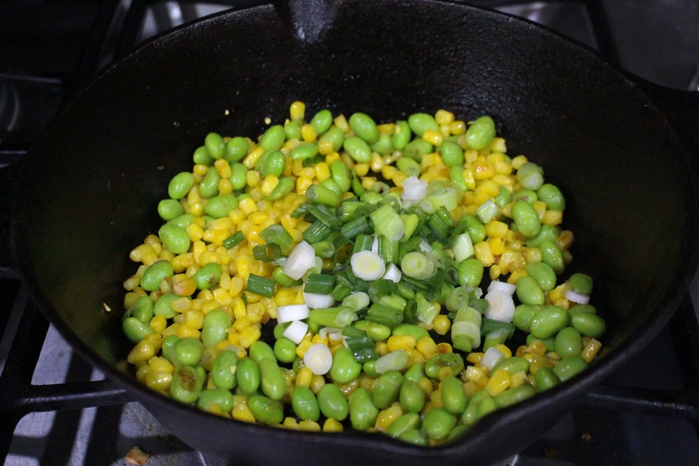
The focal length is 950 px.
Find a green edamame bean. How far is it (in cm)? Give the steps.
Pixel: (362, 410)
Opposite edges: (359, 388), (365, 430)
Apparent span = √((365 − 359)² + (430 − 388)²) = 42 px
Physical span ≈ 1.5 cm
Distance = focal length × physical span / apparent span = 950 × 1.5 / 42 = 33.9 cm
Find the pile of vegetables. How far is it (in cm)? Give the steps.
Pixel: (360, 280)
Opposite edges: (126, 280), (587, 276)
Apparent span = √((587 − 126)² + (280 − 276)²) = 461 px
Physical span ≈ 19.0 cm
Distance = focal length × physical span / apparent span = 950 × 19.0 / 461 = 39.2 cm
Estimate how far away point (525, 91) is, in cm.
42.8
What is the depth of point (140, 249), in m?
0.407
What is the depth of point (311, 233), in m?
0.395
